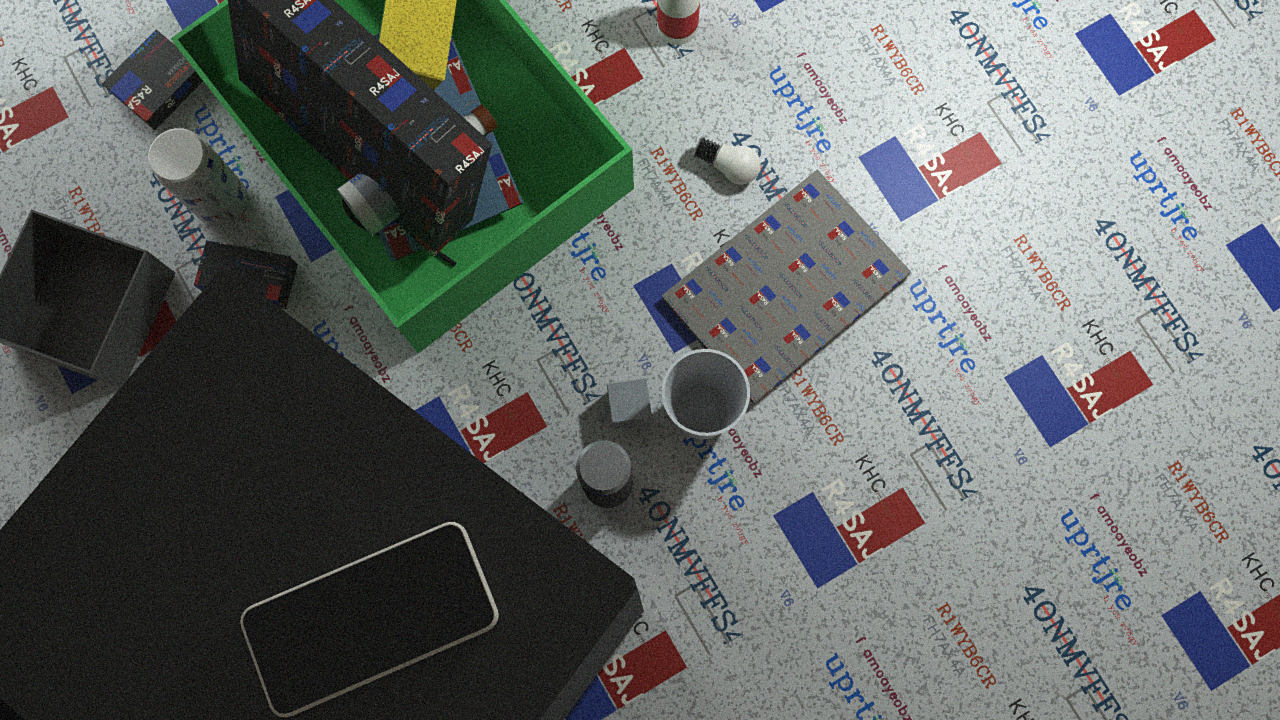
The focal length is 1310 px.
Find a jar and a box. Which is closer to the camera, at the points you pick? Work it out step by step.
Jar: at (197, 176), depth: about 133.0 cm
Box: at (153, 80), depth: about 146.5 cm
Comparison: 133.0 < 146.5
Closer to the camera: jar
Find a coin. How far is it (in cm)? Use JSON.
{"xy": [250, 238], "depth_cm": 145.2}
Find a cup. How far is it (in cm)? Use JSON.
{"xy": [705, 393], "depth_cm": 140.9}
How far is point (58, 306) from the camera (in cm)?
143.7
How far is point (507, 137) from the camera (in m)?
1.47
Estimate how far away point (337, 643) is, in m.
0.77
